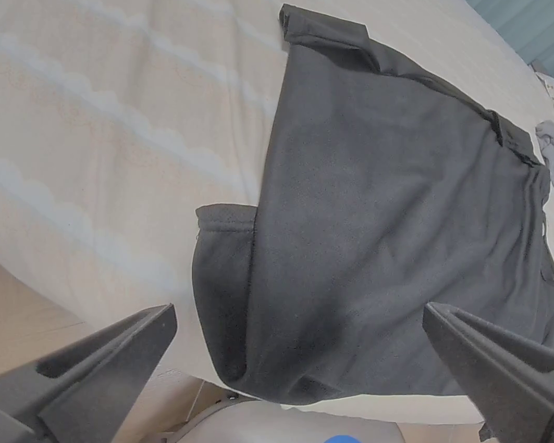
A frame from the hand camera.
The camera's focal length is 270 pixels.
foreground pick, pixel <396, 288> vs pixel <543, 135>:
pixel <396, 288>
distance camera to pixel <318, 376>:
155 millimetres
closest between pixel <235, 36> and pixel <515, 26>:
pixel <235, 36>
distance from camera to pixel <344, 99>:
225 millimetres
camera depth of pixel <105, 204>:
142 millimetres
